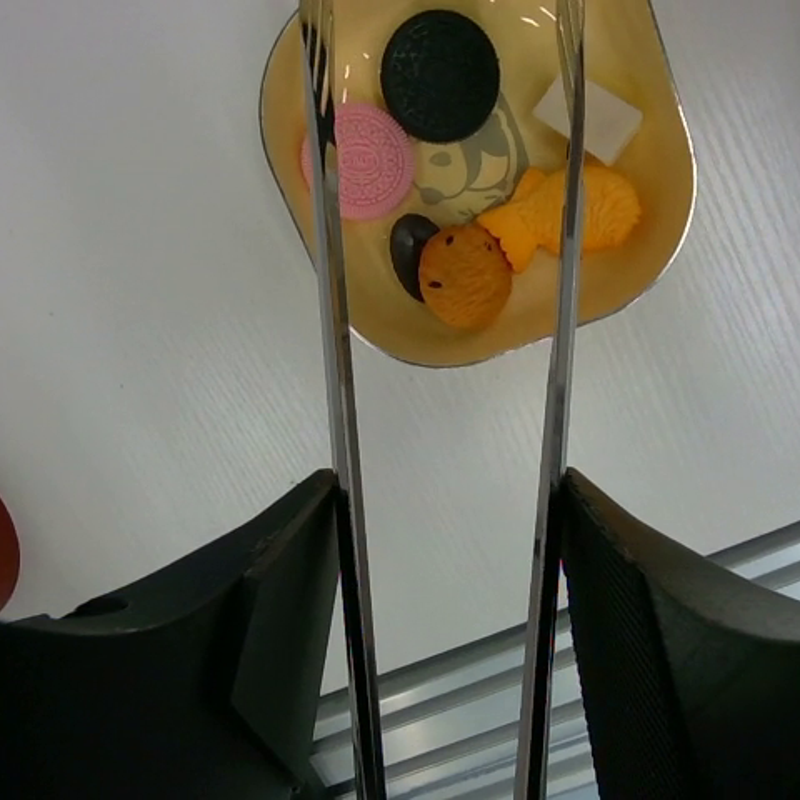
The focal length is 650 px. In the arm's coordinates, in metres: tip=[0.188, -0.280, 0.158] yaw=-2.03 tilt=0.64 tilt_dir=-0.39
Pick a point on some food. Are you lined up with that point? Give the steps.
Food: pixel (464, 274)
Where the gripper would land if lowered vertically: (467, 370)
Offset right in the image ≈ -0.001 m
Offset up in the image ≈ 0.043 m
Image right, in the arm's axes = (cos(yaw), sin(yaw)) = (cos(-2.03), sin(-2.03)) = (-0.443, -0.896)
Image up, in the arm's axes = (-sin(yaw), cos(yaw)) = (0.896, -0.443)
Move = offset right × image right + offset up × image up = -0.001 × (-0.443, -0.896) + 0.043 × (0.896, -0.443) = (0.039, -0.018) m
New position = tip + move = (0.188, -0.280) + (0.039, -0.018) = (0.227, -0.298) m
Length of the move = √(0.039² + (-0.018)²) = 0.043 m
Lined up (within 0.02 m)? 0.043 ≥ 0.02, so no
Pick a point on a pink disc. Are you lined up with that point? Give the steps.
Pink disc: pixel (375, 159)
Where the gripper would land if lowered vertically: (467, 370)
Offset right in the image ≈ -0.035 m
Offset up in the image ≈ 0.087 m
Image right, in the arm's axes = (cos(yaw), sin(yaw)) = (cos(-2.03), sin(-2.03)) = (-0.443, -0.896)
Image up, in the arm's axes = (-sin(yaw), cos(yaw)) = (0.896, -0.443)
Move = offset right × image right + offset up × image up = -0.035 × (-0.443, -0.896) + 0.087 × (0.896, -0.443) = (0.093, -0.007) m
New position = tip + move = (0.188, -0.280) + (0.093, -0.007) = (0.281, -0.287) m
Length of the move = √(0.093² + (-0.007)²) = 0.093 m
Lined up (within 0.02 m)? 0.093 ≥ 0.02, so no
